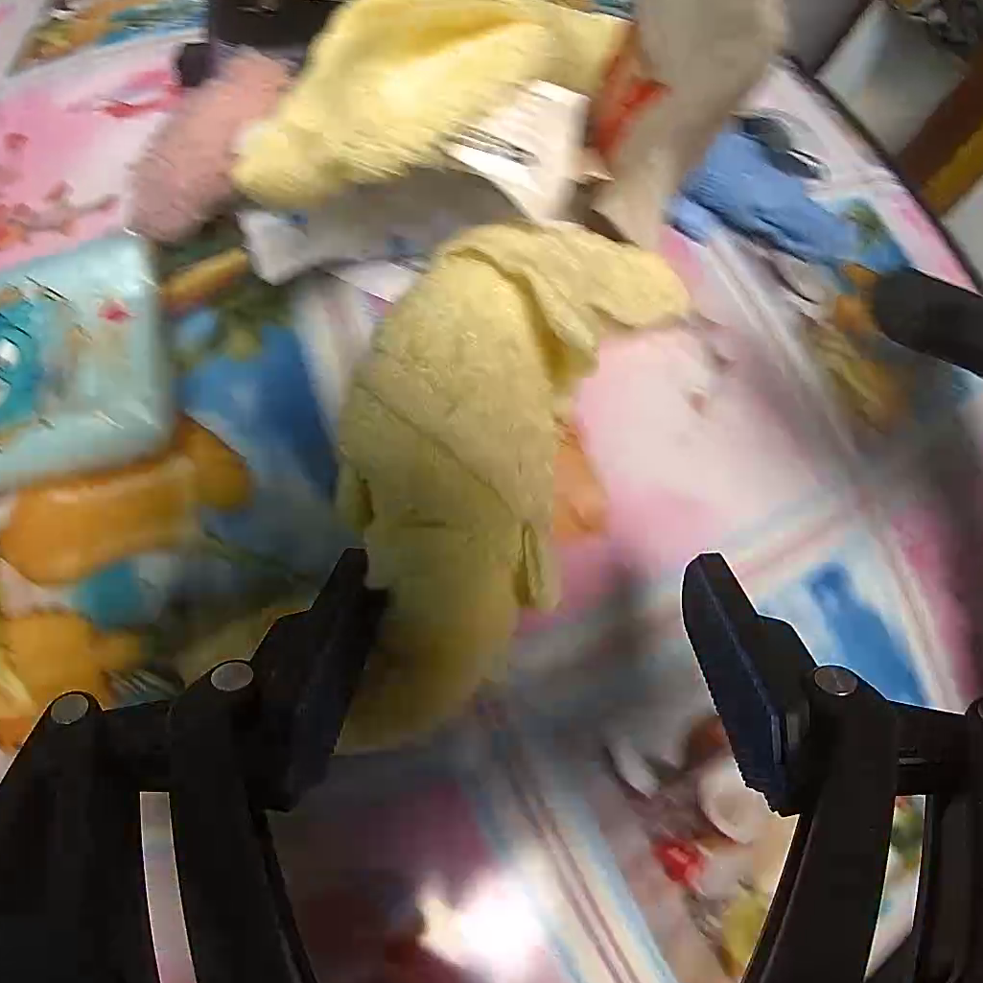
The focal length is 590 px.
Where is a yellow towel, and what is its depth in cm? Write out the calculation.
Pixel: (450, 437)
Edge pixels: (338, 428), (549, 523)
Apparent span = √((549 − 338)² + (523 − 428)²) = 231 px
Actual span ≈ 4.2 cm
Distance = focal length × actual span ÷ apparent span = 590 × 4.2 ÷ 231 = 10.7 cm
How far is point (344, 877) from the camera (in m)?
0.095
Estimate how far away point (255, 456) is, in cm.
13.2
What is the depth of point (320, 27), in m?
0.148
